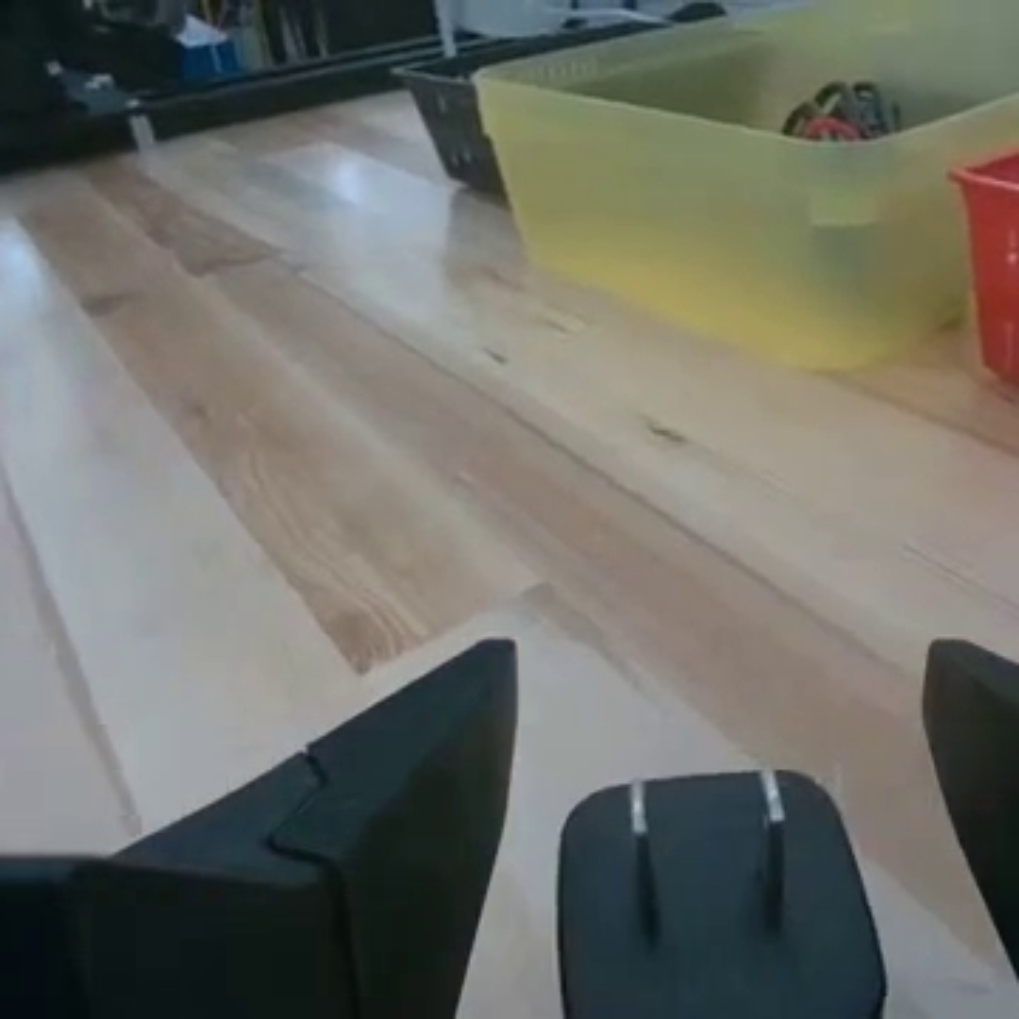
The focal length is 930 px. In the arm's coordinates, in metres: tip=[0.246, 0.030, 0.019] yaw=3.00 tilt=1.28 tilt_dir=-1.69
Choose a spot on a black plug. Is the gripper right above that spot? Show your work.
Black plug: pixel (717, 904)
Spot straight below the gripper: (724, 897)
Gap right in the image ≈ -0.002 m
Gap up in the image ≈ -0.026 m
Image right, in the arm's axes = (cos(yaw), sin(yaw)) = (cos(3.00), sin(3.00)) = (-0.990, 0.141)
Image up, in the arm's axes = (-sin(yaw), cos(yaw)) = (-0.141, -0.990)
Move = gap right * image right + gap up * image up = -0.002 * (-0.990, 0.141) + (-0.026) * (-0.141, -0.990) = (0.006, 0.025) m
Target = tip + move = (0.246, 0.030) + (0.006, 0.025) = (0.252, 0.055) m
Length of the move = sqrt(0.006^2 + 0.025^2) = 0.026 m
Lined up (within 0.02 m)? 0.026 >= 0.02, so no
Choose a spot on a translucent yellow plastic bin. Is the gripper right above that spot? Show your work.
Translucent yellow plastic bin: pixel (864, 157)
Spot straight below the gripper: (724, 897)
Gap right in the image ≈ 0.044 m
Gap up in the image ≈ 0.157 m
Image right, in the arm's axes = (cos(yaw), sin(yaw)) = (cos(3.00), sin(3.00)) = (-0.990, 0.141)
Image up, in the arm's axes = (-sin(yaw), cos(yaw)) = (-0.141, -0.990)
Move = gap right * image right + gap up * image up = 0.044 * (-0.990, 0.141) + 0.157 * (-0.141, -0.990) = (-0.066, -0.149) m
Target = tip + move = (0.246, 0.030) + (-0.066, -0.149) = (0.180, -0.119) m
Length of the move = sqrt((-0.066)^2 + (-0.149)^2) = 0.163 m
Lined up (within 0.02 m)? 0.163 >= 0.02, so no
